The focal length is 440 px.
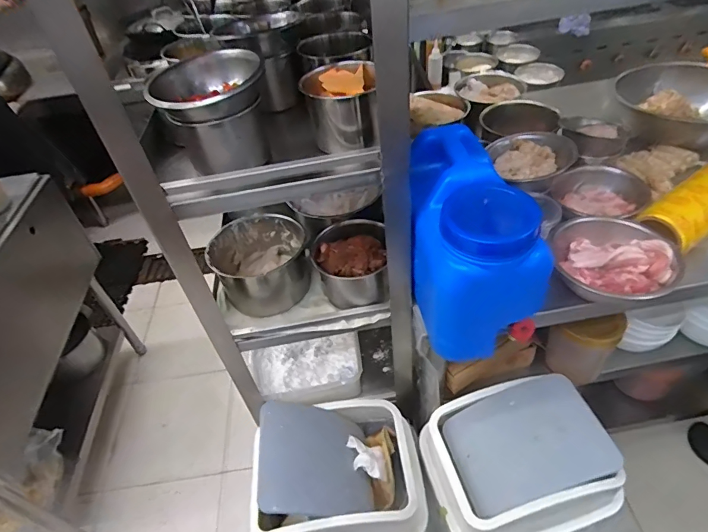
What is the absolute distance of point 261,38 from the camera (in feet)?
2.12

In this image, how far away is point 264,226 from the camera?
87.2 centimetres

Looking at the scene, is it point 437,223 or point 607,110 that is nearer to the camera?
point 437,223

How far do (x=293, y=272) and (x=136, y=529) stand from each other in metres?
1.11

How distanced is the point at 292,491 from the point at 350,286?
1.252 feet

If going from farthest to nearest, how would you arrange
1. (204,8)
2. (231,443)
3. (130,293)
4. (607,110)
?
(130,293) → (231,443) → (607,110) → (204,8)

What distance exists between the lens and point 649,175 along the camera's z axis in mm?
924

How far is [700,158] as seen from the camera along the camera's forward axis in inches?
39.00

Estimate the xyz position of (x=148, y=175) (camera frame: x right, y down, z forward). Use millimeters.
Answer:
(-301, -133, 648)

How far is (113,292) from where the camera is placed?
230.1 centimetres

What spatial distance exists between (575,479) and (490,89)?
91.7 cm

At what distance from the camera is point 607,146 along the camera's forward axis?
887mm

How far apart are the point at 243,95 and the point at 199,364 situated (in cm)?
149.5

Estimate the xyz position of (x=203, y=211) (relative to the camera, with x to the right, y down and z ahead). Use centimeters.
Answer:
(-20.5, -7.3, 60.0)

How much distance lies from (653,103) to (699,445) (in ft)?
3.56

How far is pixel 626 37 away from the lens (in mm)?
1918

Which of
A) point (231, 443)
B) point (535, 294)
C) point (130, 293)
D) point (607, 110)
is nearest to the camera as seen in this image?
point (535, 294)

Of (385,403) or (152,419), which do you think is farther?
(152,419)

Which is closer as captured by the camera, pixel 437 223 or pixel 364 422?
pixel 437 223

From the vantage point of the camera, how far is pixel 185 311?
2.03 m

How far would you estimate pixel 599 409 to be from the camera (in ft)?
4.58

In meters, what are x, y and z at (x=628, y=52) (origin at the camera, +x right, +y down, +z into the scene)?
(1.211, -0.940, 1.947)

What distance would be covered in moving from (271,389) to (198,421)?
0.78 metres
